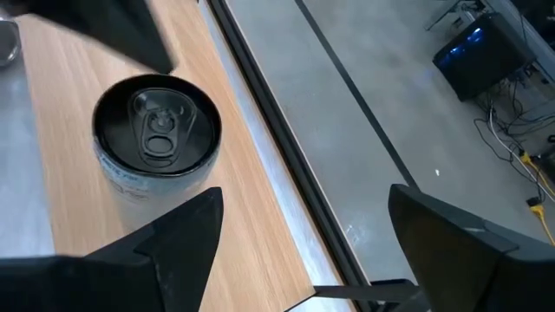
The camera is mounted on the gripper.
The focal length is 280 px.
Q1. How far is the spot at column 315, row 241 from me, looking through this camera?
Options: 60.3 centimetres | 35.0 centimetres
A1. 35.0 centimetres

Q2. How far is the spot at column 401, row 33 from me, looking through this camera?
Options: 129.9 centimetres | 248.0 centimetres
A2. 248.0 centimetres

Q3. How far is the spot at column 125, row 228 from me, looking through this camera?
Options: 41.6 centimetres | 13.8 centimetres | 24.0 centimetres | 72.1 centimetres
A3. 24.0 centimetres

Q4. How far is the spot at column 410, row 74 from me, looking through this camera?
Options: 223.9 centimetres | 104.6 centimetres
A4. 223.9 centimetres

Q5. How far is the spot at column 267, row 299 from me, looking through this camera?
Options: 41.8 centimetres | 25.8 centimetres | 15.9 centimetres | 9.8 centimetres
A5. 25.8 centimetres

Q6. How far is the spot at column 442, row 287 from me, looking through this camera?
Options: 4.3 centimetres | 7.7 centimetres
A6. 7.7 centimetres

